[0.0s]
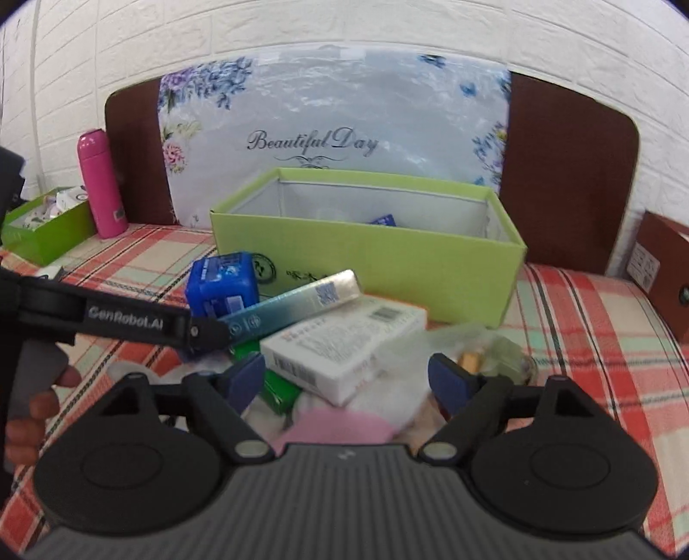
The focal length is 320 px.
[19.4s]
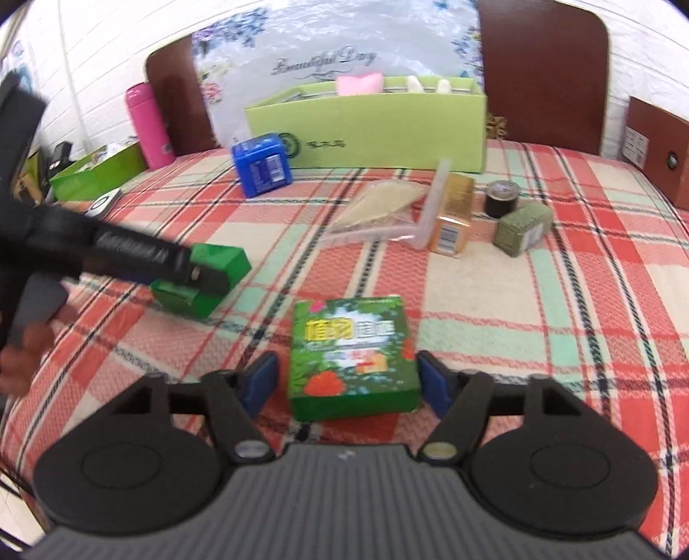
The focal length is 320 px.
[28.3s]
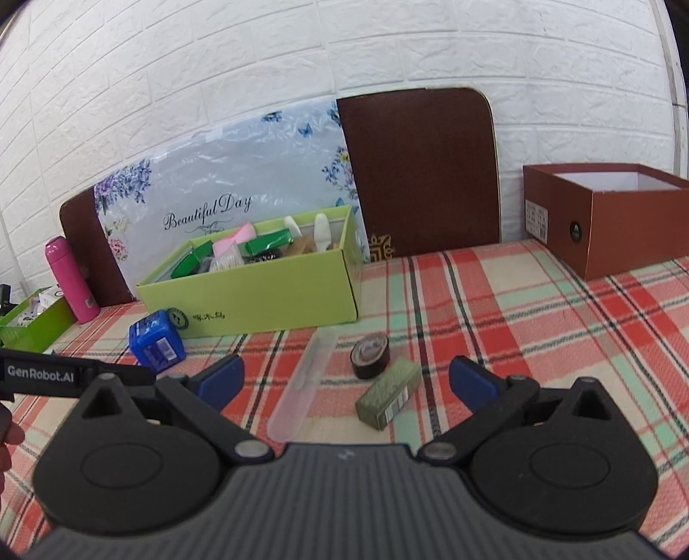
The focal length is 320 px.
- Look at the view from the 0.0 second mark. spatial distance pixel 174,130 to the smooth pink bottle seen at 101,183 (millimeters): 174
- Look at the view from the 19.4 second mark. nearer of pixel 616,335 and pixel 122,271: pixel 122,271
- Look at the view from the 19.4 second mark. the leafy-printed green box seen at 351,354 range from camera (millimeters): 136
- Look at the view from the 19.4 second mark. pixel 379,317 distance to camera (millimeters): 151
